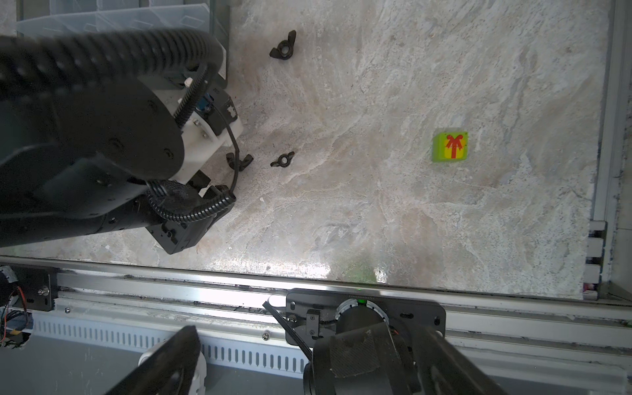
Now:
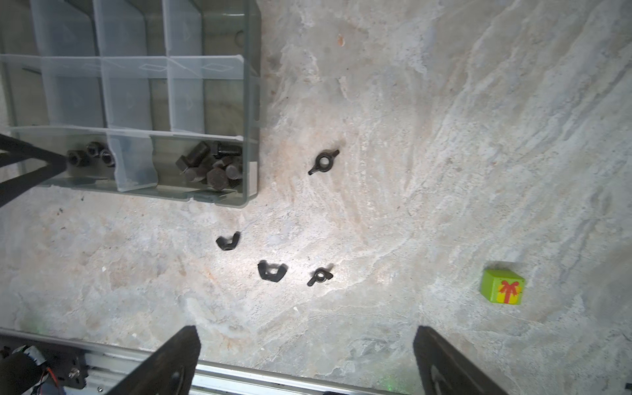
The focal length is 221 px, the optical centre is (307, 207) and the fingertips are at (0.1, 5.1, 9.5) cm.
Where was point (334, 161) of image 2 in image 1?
[293, 49]
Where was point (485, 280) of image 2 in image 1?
[435, 146]
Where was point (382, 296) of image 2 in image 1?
[342, 177]
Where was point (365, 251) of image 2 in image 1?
[325, 132]
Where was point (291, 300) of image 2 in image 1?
[257, 190]
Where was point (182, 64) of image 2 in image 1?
out of view
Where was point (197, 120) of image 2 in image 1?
[174, 15]
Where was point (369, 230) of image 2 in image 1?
[327, 111]
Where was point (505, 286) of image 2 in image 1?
[451, 140]
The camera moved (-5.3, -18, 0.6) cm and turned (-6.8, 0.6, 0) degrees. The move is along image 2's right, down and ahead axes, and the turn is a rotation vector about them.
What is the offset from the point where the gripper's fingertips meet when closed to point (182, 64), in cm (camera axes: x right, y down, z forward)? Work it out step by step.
In image 1: out of view, so can't triangulate
Estimated depth: about 22.9 cm
Right of the camera: about -12.9 cm
Down from the camera: about -13.9 cm
Offset = (right, down, depth) - fingertips = (-12.9, -13.9, 22.9) - (0.1, 5.1, 9.5) = (-13.0, -19.0, 13.4) cm
Between the fingers? no
